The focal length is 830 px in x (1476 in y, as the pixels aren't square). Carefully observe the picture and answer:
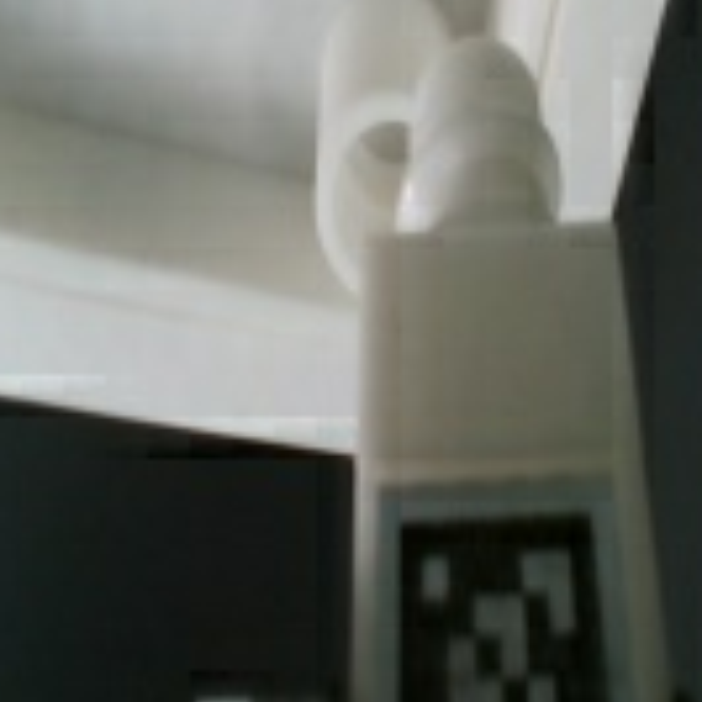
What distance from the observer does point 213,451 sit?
9.92 inches

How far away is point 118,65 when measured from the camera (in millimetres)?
197

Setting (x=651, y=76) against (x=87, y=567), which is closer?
(x=651, y=76)

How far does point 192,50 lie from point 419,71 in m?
0.06

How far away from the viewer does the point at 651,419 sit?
0.793 feet

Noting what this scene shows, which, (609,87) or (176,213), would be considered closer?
(609,87)

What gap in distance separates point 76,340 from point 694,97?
149mm

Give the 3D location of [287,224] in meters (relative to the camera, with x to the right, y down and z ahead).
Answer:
(-0.015, -0.017, 0.200)

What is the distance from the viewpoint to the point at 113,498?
262 mm

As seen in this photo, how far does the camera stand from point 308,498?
0.851 feet

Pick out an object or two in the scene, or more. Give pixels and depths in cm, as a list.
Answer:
- panel (171, 245): 19.2 cm
- held leg (504, 430): 8.3 cm

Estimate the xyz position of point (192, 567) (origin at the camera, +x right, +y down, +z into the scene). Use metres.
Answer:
(-0.050, 0.039, 0.274)

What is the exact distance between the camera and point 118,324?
0.20 meters

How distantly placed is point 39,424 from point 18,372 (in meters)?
0.05

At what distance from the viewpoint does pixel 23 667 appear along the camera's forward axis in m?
0.30

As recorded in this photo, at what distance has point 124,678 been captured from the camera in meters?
0.30

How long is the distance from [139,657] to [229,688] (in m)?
0.03

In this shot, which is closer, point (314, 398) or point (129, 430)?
point (314, 398)
